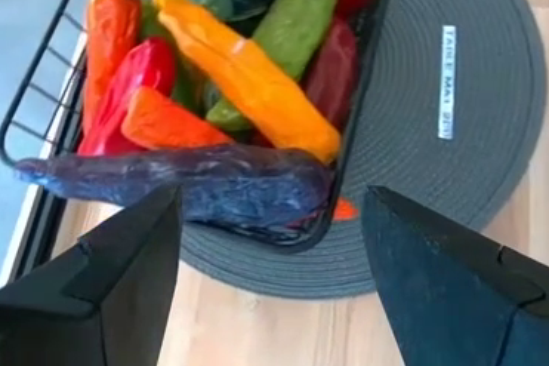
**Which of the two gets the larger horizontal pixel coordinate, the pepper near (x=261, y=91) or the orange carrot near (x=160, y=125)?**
the pepper

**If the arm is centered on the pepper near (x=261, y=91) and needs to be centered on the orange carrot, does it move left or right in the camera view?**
left

